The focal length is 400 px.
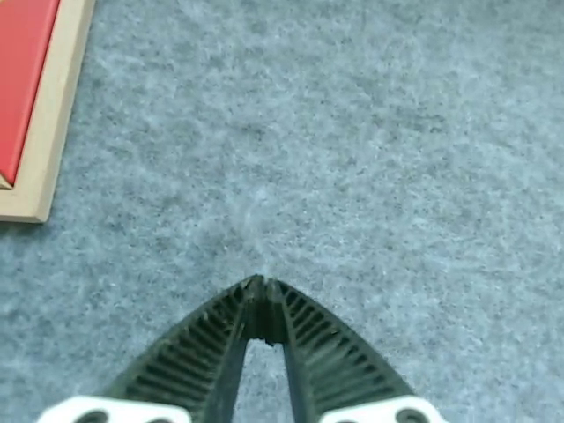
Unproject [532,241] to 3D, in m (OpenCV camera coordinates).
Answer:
(0.103, 0.012, 0.171)

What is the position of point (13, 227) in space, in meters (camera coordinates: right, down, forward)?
(-0.100, 0.006, 0.143)

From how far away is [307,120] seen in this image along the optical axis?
6.79 inches

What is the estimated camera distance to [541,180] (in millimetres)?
181

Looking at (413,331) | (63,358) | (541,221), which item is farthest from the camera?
(541,221)

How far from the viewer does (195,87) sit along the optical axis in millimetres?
169

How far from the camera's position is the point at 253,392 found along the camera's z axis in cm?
13.8

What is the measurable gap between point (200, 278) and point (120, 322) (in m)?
0.031

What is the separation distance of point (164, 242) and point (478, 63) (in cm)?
16.9

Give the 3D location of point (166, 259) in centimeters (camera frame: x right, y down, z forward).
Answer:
(-4.7, 1.7, 14.7)

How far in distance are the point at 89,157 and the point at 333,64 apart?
0.111 metres

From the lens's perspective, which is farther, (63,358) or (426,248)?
(426,248)

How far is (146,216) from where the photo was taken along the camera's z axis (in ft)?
0.495

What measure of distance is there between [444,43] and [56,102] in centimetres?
17.4

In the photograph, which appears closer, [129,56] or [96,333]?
[96,333]

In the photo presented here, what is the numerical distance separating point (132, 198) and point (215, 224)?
0.033 m

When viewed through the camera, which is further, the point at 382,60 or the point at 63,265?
the point at 382,60

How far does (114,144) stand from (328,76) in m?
0.096

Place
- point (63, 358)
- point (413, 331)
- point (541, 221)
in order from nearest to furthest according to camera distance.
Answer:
1. point (63, 358)
2. point (413, 331)
3. point (541, 221)

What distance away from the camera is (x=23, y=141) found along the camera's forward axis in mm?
144

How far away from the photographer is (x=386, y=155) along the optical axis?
0.174m

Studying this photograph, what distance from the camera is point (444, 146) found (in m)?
0.179

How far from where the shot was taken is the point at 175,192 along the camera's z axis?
0.155 meters
